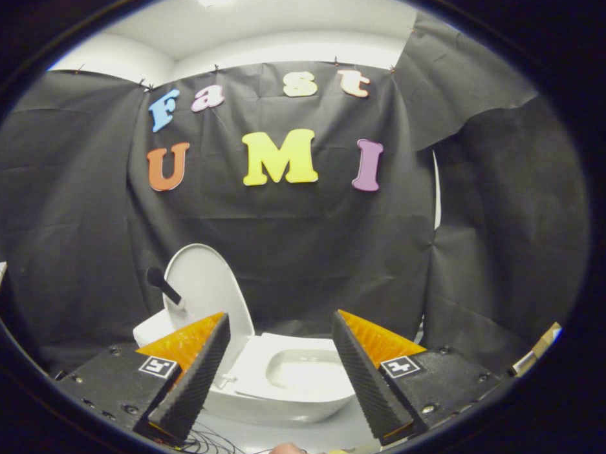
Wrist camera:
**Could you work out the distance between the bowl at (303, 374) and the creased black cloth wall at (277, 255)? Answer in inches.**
29.8 in

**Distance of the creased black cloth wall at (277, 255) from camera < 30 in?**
no

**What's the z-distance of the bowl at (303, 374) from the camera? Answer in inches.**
21.1 in

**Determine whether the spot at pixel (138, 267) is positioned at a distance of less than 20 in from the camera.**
no

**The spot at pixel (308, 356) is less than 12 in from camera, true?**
no

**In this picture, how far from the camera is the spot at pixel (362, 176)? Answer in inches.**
40.4 in

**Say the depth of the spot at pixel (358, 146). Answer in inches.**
39.8 in

